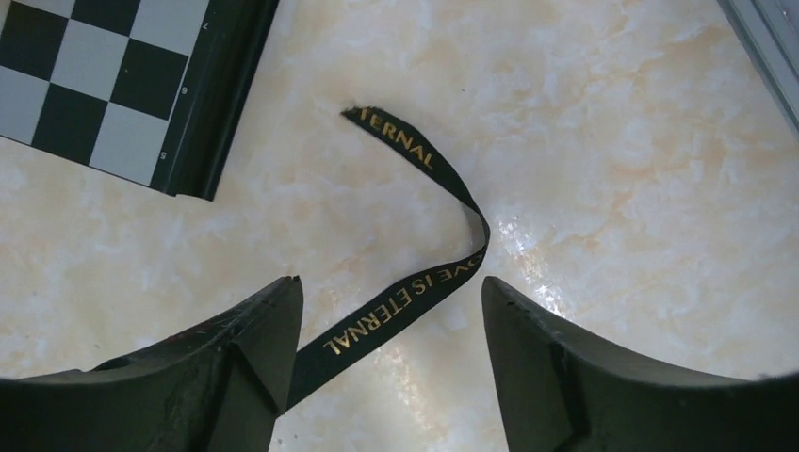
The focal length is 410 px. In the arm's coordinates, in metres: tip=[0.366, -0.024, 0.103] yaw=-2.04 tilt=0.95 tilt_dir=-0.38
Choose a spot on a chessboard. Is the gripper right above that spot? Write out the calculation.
Chessboard: pixel (94, 75)
Going straight down, the gripper lands at: (409, 275)
Offset right in the image ~ -0.164 m
Offset up in the image ~ 0.105 m
Image right, in the arm's axes = (cos(yaw), sin(yaw)) = (cos(-2.04), sin(-2.04)) = (-0.452, -0.892)
Image up, in the arm's axes = (-sin(yaw), cos(yaw)) = (0.892, -0.452)
Move = offset right * image right + offset up * image up = -0.164 * (-0.452, -0.892) + 0.105 * (0.892, -0.452) = (0.168, 0.099) m
Target = tip + move = (0.366, -0.024) + (0.168, 0.099) = (0.534, 0.075) m
Length of the move = sqrt(0.168**2 + 0.099**2) = 0.195 m
Lined up (within 0.02 m)? 0.195 >= 0.02, so no
